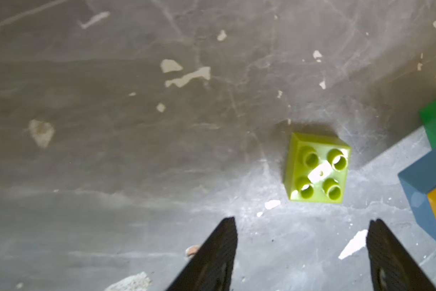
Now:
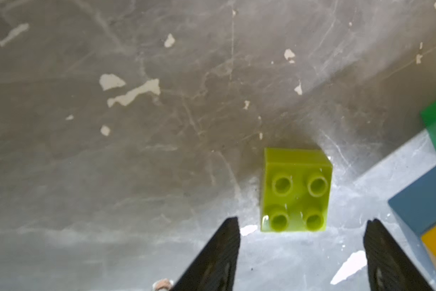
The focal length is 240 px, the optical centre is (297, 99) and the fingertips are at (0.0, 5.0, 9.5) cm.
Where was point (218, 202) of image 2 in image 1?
[249, 177]
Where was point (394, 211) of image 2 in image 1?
[403, 182]
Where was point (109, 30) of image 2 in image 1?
[174, 23]
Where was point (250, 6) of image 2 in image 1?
[289, 13]
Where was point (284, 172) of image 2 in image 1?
[313, 149]
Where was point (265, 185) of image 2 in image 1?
[296, 160]
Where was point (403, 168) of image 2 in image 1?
[404, 158]
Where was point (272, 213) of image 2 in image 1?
[301, 184]
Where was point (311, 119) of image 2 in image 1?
[331, 110]
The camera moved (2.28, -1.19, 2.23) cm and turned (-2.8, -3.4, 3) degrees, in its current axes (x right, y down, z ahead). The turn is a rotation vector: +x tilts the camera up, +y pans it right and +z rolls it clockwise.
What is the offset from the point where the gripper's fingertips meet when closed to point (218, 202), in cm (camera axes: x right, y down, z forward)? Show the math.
Match in image 1: (249, 177)
Lens distortion: small
Without the rotation = (249, 177) rotated by (2.8, 3.4, -3) degrees = (268, 166)
Shift in x = 268 − 218 = 50 px
Pixels from centre = 268 − 297 = -29 px
Depth = (focal length × move right − pixels from centre × move ahead) / shift = (240 × 2.28 − (-29) × 2.23) / 50 = (547.2 − (-64.67)) / 50 = 611.87 / 50 = 12.2 cm
Right of the camera ≈ -4.0 cm
Down from the camera ≈ 4.9 cm
From the fingertips = (right, down, depth) − fingertips = (-4.0, 4.9, 12.2) − (0.0, 5.0, 9.5) = (-4.0, -0.1, 2.7) cm
Between the fingers? no
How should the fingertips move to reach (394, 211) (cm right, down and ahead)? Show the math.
Match in image 1: (403, 182)
Lens distortion: small
Without the rotation = (403, 182) rotated by (2.8, 3.4, -3) degrees = (423, 165)
Shift in y = 165 − 211 = -46 px
Pixels from centre = 165 − 99 = 66 px
Depth = (focal length × move down − pixels from centre × move ahead) / shift = (240 × (-1.19) − 66 × 2.23) / (-46) = (-285.6 − 147.18) / (-46) = -432.78 / (-46) = 9.4 cm
Right of the camera ≈ 3.8 cm
Down from the camera ≈ 4.1 cm
From the fingertips = (right, down, depth) − fingertips = (3.8, 4.1, 9.4) − (0.0, 5.0, 9.5) = (3.8, -0.9, -0.1) cm
Between the fingers? maybe
